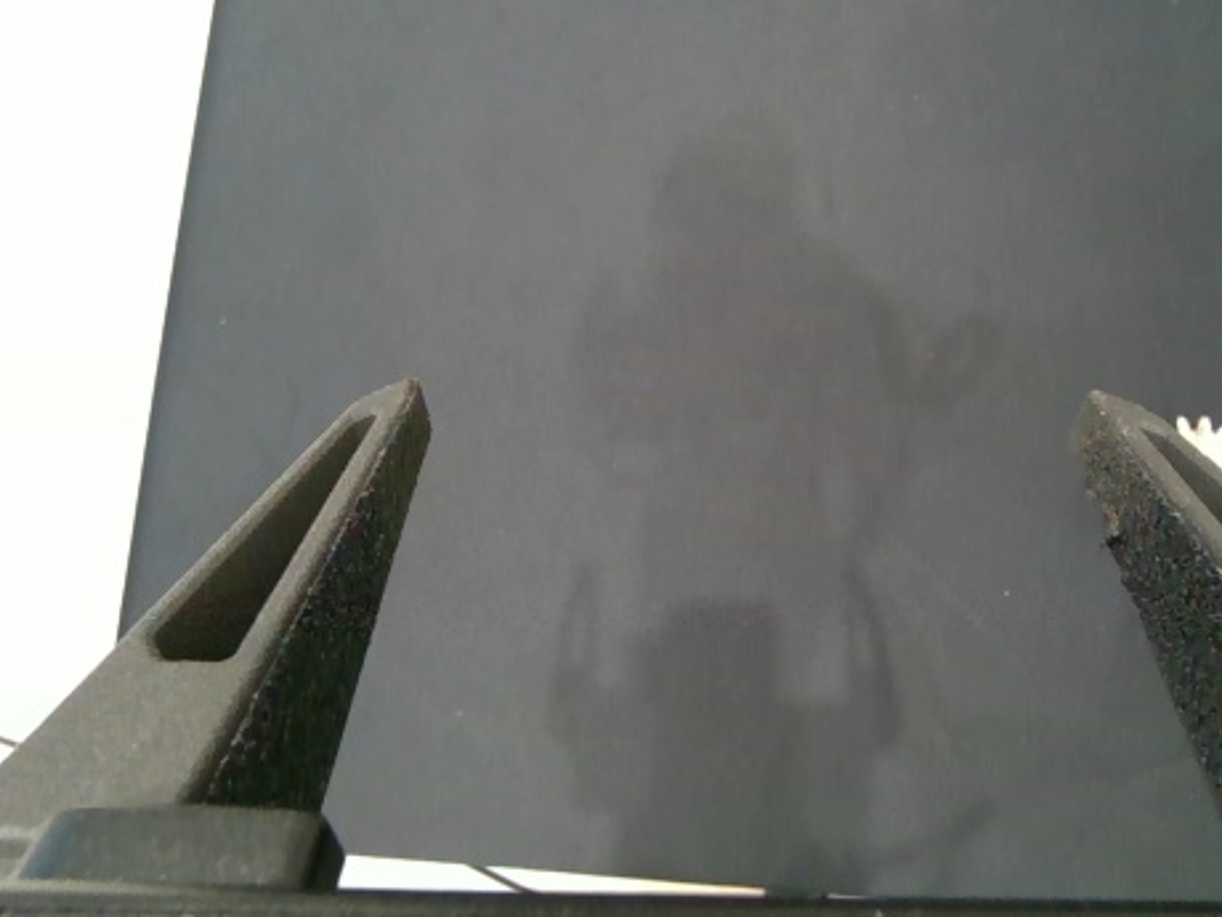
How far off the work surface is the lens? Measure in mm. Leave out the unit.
343
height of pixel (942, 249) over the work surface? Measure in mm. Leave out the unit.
0
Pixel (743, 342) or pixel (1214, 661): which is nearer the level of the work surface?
pixel (743, 342)
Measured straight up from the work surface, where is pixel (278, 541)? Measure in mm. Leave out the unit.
252
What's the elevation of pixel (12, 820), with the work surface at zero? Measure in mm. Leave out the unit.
280
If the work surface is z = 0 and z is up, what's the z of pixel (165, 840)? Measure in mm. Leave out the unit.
281
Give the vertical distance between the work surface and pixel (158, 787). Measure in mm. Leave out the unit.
277
